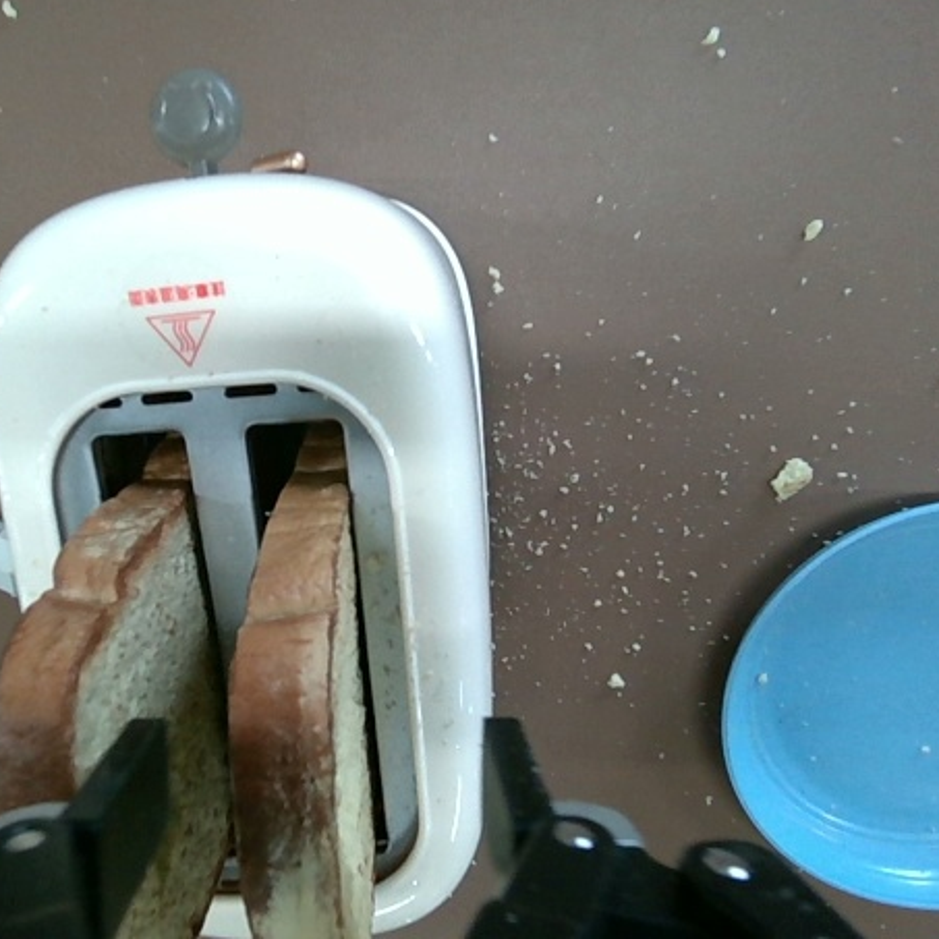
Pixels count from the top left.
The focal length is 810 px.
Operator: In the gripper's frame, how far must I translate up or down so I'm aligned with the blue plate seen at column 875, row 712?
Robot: 7.6 cm down
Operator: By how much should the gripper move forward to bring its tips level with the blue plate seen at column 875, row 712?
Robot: 19.7 cm
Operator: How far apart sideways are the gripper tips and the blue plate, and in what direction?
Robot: 24.1 cm to the right
